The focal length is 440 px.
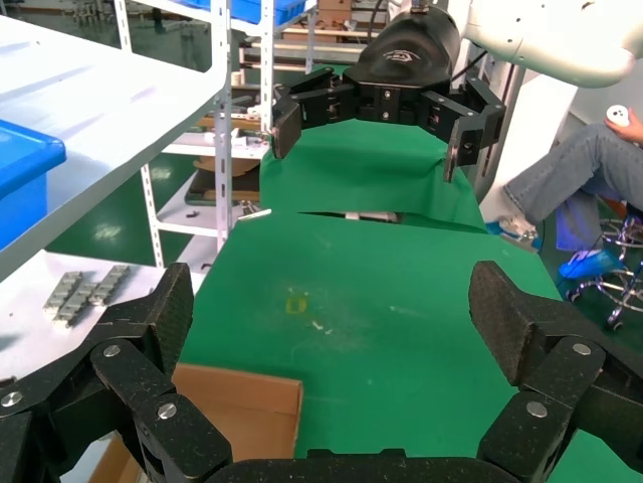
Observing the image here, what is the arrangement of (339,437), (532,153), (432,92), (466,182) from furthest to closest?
(532,153)
(466,182)
(339,437)
(432,92)

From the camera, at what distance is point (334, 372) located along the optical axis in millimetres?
583

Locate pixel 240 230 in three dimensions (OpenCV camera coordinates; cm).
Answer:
(-16.0, -2.1, 85.5)

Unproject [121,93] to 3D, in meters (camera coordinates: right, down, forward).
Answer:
(-0.284, -0.210, 0.606)

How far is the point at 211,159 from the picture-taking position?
6.670 ft

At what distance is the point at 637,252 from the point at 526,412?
2.744 meters

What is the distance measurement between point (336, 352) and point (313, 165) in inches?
33.12

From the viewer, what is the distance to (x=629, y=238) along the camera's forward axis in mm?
2141

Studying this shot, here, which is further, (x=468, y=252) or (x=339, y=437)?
(x=468, y=252)

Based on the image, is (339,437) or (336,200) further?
(336,200)

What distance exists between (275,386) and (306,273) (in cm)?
28.3

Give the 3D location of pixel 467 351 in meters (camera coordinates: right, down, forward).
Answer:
(0.210, 0.159, 0.637)

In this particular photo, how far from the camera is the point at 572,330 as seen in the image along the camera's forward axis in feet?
0.380

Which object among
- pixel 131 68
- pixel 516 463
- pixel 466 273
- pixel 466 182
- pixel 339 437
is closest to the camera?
pixel 516 463

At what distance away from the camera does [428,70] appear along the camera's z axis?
311 mm

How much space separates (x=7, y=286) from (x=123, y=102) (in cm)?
47.5

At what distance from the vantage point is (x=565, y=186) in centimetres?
168.5

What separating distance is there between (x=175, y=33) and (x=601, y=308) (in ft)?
15.055

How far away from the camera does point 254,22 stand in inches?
49.68

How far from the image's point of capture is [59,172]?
1.342 ft

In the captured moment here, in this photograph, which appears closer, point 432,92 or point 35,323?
point 432,92

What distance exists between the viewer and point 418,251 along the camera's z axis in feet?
2.784

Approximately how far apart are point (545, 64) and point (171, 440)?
0.595m
